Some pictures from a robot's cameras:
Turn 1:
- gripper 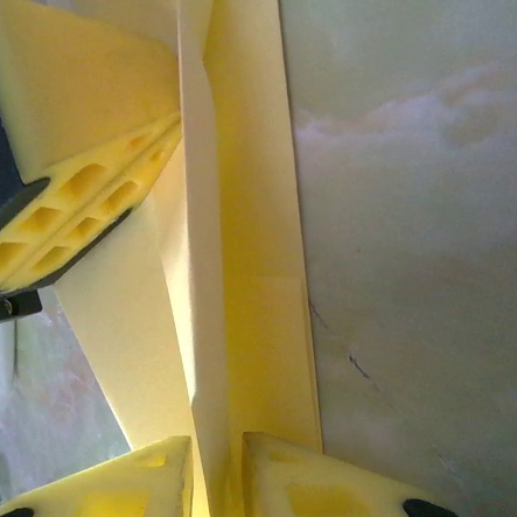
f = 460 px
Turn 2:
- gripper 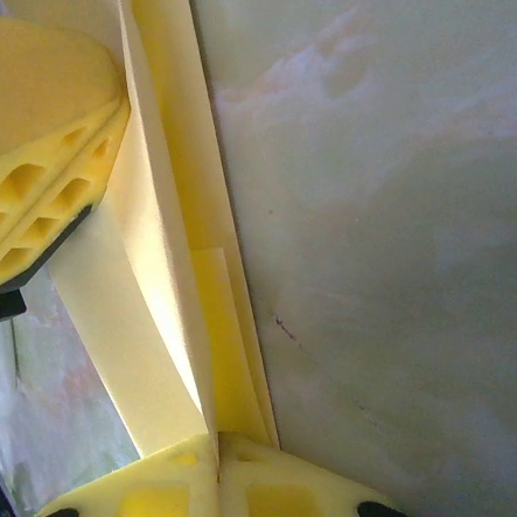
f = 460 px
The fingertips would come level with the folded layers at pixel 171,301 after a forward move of 13mm.
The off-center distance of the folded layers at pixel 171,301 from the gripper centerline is 9mm left.
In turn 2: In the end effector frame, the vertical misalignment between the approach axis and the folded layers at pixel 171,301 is 29mm up.
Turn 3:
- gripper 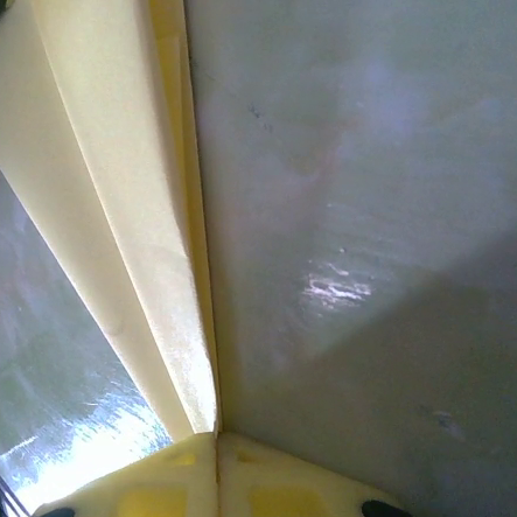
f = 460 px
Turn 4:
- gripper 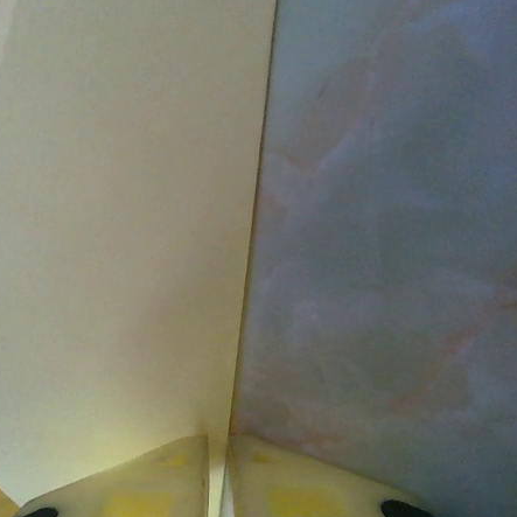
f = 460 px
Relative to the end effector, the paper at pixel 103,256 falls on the left.
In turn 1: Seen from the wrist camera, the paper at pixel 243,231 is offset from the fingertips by 5mm right.
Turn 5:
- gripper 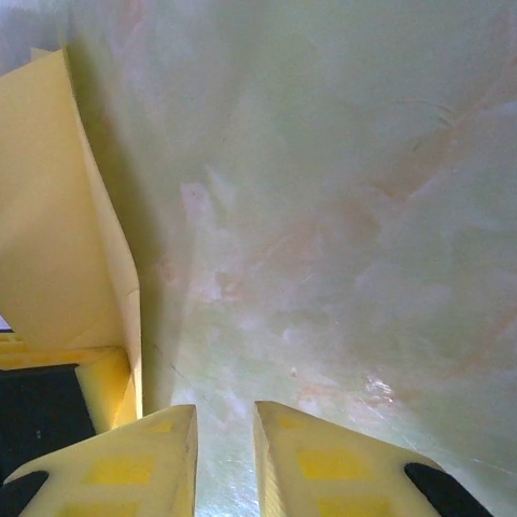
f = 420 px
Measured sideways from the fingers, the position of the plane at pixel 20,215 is 75mm left.
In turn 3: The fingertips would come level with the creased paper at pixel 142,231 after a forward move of 13mm.
